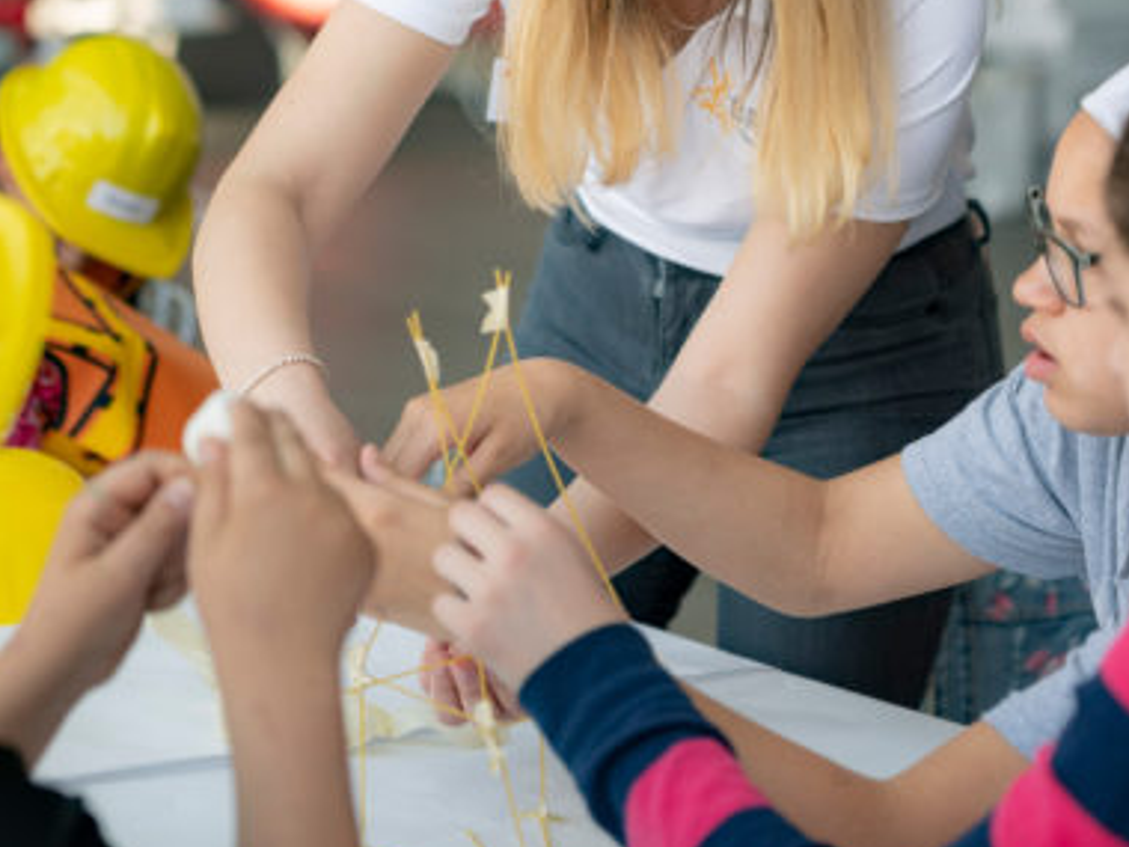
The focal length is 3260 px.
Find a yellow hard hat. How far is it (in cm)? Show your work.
Pixel: (105, 150)
Endpoints: (57, 54), (167, 274)
Span in pixels = √((167 − 57)² + (274 − 54)²) = 246 px
True span ≈ 21.3 cm
Depth = focal length × true span ÷ span in pixels = 3260 × 21.3 ÷ 246 = 282.3 cm
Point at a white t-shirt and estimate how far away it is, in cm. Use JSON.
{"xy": [711, 69], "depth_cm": 235.2}
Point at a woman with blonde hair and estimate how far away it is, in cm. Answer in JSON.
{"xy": [669, 81], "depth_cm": 236.3}
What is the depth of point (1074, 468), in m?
2.077
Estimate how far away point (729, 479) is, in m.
2.150
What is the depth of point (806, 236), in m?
2.243
